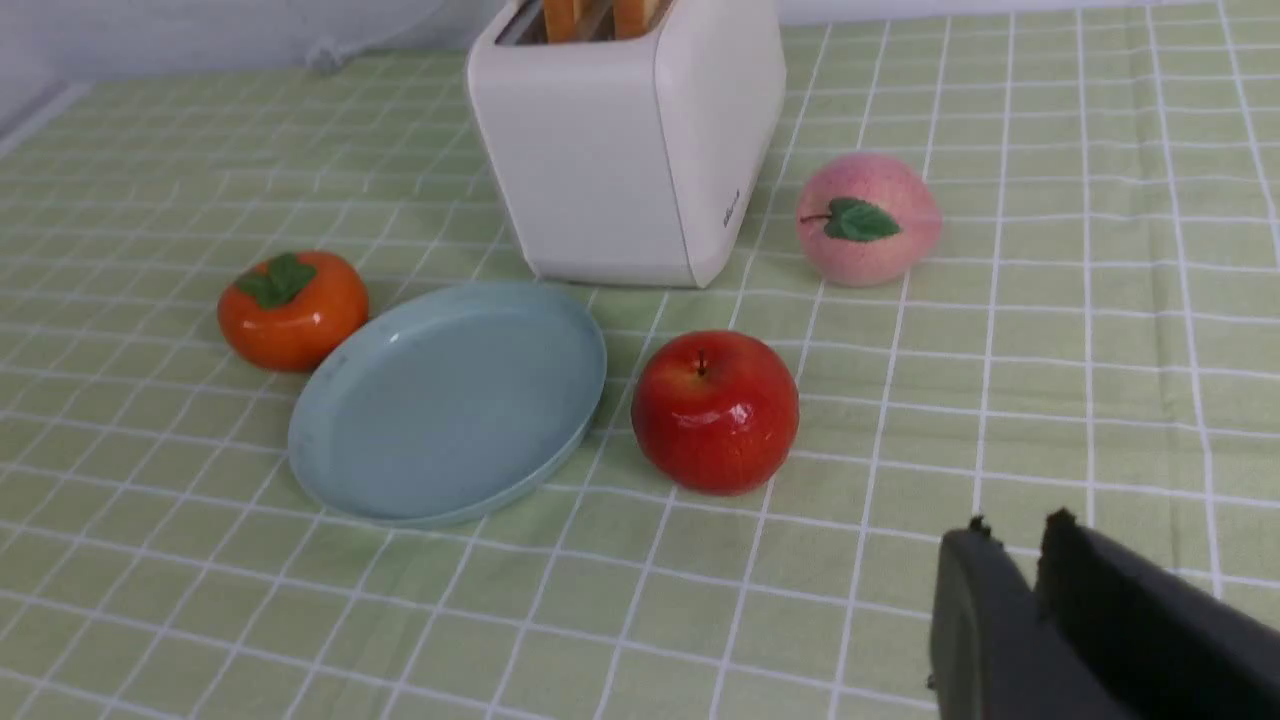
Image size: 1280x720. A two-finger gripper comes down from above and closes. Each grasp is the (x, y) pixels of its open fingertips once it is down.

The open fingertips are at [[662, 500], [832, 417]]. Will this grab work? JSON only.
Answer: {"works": false, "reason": "slips"}

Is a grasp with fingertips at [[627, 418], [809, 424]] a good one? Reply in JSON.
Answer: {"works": true}

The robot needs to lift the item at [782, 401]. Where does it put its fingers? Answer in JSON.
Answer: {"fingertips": [[625, 438], [808, 393]]}

